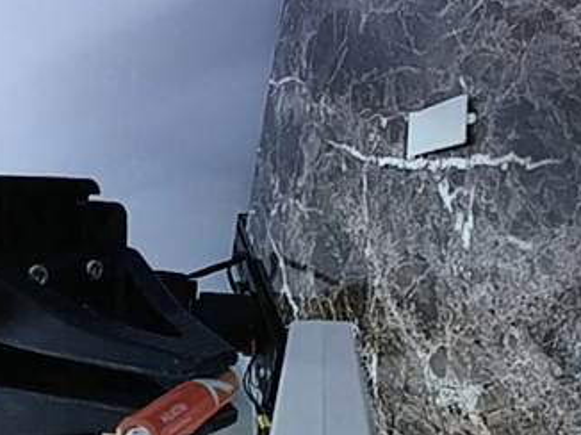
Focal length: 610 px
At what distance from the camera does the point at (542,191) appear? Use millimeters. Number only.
221

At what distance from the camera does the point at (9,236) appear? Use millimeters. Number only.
186

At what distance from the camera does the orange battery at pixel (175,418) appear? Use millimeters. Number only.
125

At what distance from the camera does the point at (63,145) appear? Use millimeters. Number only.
727

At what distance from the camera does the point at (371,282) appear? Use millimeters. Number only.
373

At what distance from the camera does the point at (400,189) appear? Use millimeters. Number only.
346

